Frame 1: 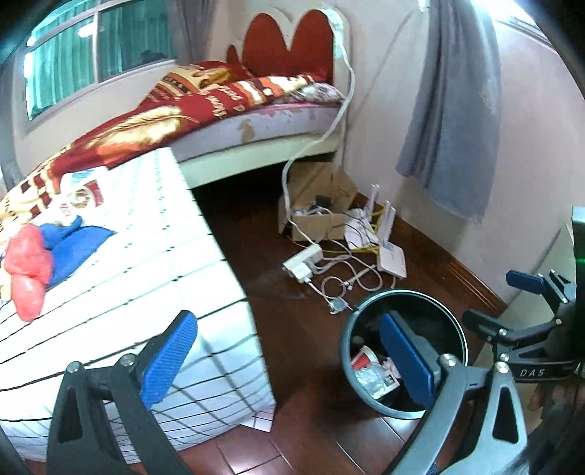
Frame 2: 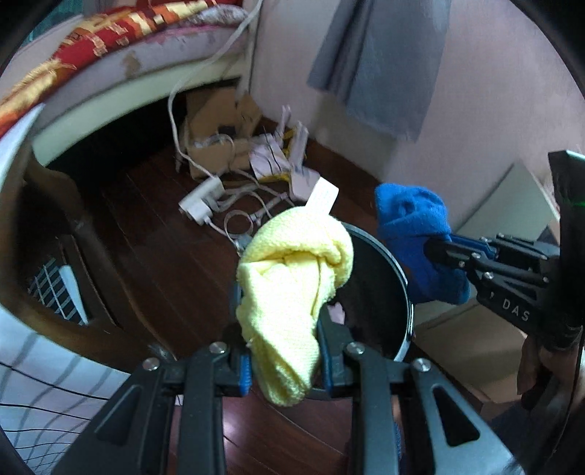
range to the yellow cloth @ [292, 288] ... 9.2 cm
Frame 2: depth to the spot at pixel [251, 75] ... 69.5 cm
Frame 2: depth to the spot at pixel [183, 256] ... 52.0 cm
